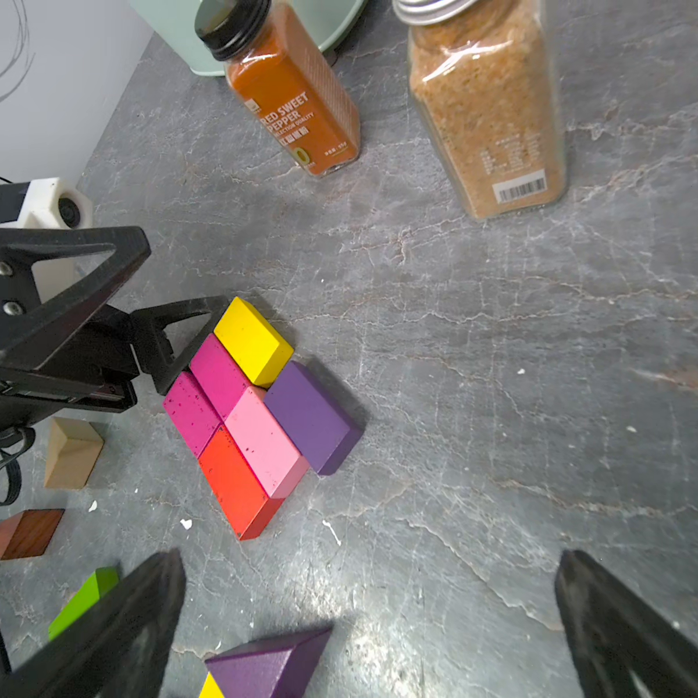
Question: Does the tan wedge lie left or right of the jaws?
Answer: left

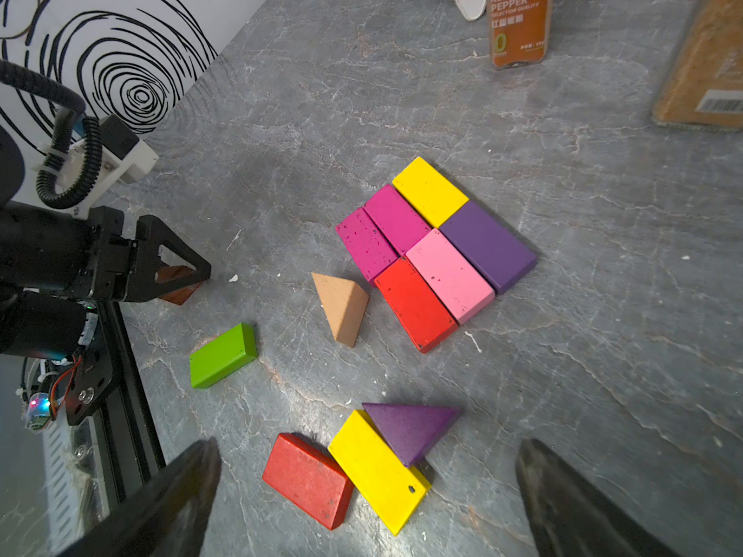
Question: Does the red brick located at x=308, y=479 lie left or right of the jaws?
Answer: left

